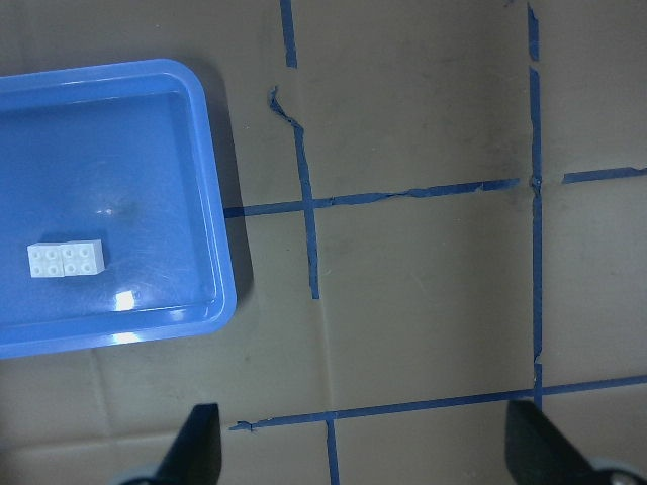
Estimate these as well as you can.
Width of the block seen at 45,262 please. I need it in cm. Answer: roughly 3.2cm
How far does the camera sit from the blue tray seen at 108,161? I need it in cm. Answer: roughly 46.4cm
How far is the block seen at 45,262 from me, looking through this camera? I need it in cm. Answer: roughly 46.1cm
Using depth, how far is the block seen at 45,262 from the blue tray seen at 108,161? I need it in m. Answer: roughly 0.117m
